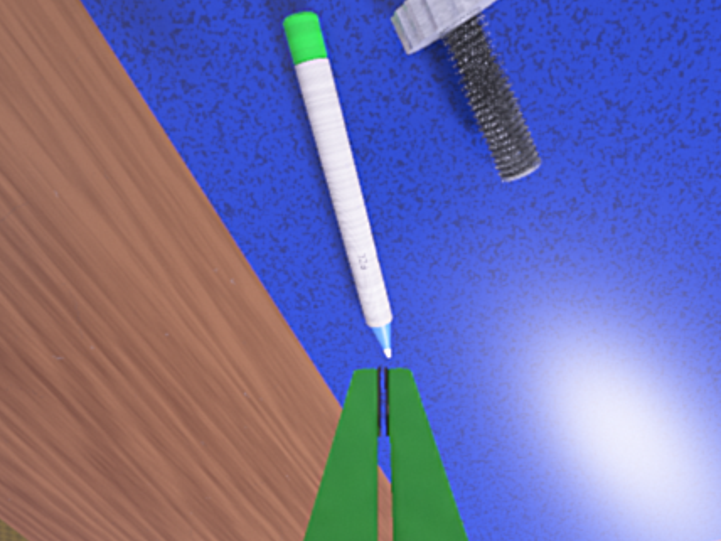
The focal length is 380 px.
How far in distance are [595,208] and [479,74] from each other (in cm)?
8.3

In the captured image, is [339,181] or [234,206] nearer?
[339,181]

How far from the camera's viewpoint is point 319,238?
0.177m

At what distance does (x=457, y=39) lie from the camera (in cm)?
12.1

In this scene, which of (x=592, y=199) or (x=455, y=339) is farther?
(x=455, y=339)

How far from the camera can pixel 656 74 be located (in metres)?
0.141

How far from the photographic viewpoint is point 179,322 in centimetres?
20.1

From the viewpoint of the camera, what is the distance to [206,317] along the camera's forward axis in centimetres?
19.9

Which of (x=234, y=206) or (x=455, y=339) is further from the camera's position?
(x=455, y=339)

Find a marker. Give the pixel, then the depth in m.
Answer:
[339, 167], 0.151 m

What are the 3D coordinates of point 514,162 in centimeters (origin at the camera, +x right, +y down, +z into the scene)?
(5.5, -3.8, 13.3)

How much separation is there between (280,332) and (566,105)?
0.165m

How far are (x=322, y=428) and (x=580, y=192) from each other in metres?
0.183

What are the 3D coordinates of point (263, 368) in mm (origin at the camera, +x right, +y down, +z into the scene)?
(-52, 52, 209)

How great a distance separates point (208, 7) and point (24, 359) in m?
0.203

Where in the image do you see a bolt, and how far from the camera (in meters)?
[474,51], 0.120 meters

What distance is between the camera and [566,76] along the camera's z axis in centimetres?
14.4

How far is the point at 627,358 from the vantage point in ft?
0.630

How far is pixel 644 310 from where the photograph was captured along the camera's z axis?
18.1cm
